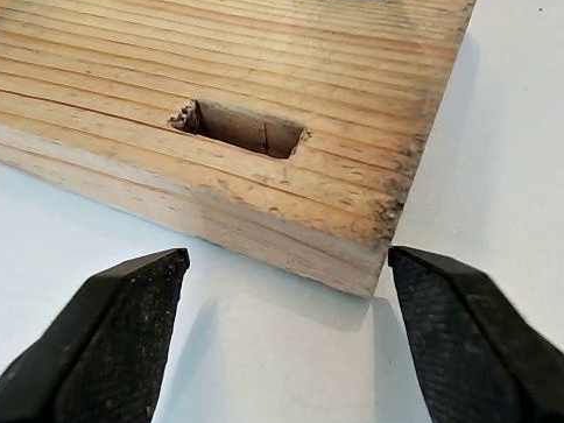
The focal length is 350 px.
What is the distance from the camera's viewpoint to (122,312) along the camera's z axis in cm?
6.5

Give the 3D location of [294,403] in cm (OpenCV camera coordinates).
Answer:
(0.3, 5.4, 9.5)

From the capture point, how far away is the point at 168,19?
0.15 meters

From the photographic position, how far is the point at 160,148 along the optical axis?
10.4 cm

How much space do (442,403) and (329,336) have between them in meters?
0.04

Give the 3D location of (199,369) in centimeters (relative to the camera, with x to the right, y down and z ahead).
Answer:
(-2.4, 4.7, 10.1)

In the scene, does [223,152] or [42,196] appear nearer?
[223,152]

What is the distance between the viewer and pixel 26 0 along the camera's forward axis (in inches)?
6.60

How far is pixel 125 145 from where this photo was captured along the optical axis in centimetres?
10.6

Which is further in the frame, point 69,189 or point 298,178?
point 69,189

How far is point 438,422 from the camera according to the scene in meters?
0.07

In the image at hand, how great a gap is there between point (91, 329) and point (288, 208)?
50mm

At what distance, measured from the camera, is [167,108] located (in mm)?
116

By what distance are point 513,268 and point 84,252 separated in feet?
0.48

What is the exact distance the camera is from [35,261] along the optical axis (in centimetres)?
12.4

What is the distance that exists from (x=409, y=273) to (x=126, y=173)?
8.4cm

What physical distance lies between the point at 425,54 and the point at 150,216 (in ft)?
0.37

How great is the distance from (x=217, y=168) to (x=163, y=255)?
0.095 ft

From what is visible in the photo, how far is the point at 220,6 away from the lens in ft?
0.52

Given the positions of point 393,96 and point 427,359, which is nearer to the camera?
point 427,359

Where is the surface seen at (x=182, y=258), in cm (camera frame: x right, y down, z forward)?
(-2.6, 1.2, 9.1)
